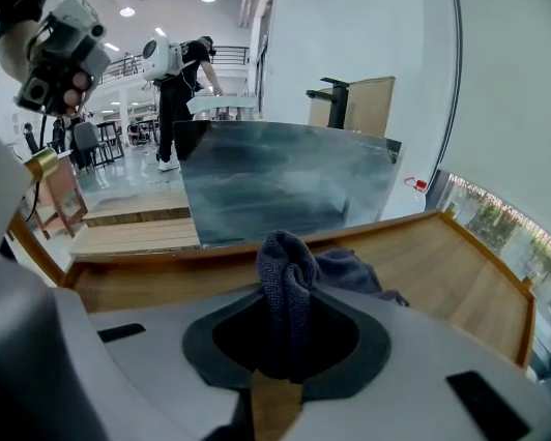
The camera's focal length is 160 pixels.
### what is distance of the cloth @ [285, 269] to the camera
approximately 90 mm

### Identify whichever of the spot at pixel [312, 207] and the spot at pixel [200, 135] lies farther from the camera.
the spot at pixel [312, 207]

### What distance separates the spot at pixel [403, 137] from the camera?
approximately 320 mm

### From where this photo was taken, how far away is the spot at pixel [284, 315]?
approximately 87 mm

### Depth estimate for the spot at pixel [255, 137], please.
approximately 241 mm

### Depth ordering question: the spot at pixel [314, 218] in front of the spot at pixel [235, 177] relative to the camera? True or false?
false

